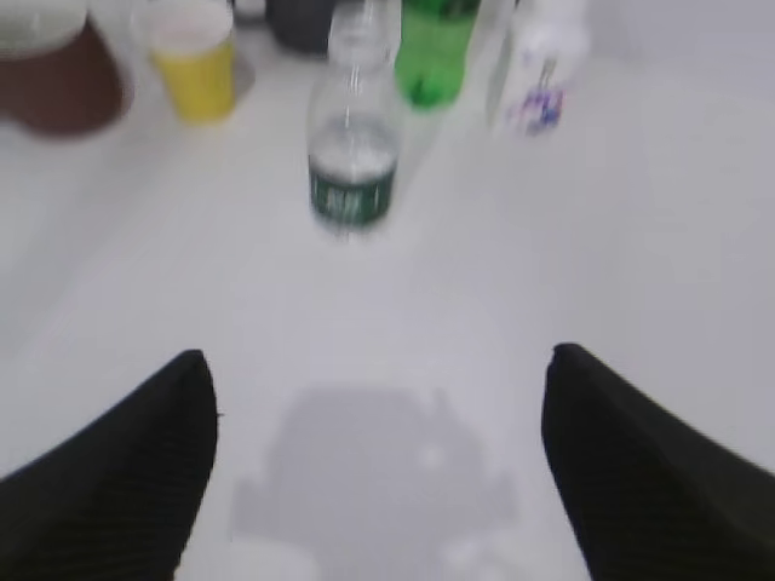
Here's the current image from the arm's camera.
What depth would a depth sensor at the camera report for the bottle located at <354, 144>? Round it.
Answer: 33 cm.
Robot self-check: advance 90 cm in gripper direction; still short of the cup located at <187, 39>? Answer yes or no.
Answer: No
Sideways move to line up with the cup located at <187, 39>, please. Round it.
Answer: Best guess: 14 cm to the left.
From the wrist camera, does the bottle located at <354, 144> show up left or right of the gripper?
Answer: Confirmed: left.
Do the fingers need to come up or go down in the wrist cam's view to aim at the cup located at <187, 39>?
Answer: Camera frame says up.
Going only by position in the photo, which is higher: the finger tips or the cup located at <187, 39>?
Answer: In the photo, the cup located at <187, 39> appears higher than the finger tips.
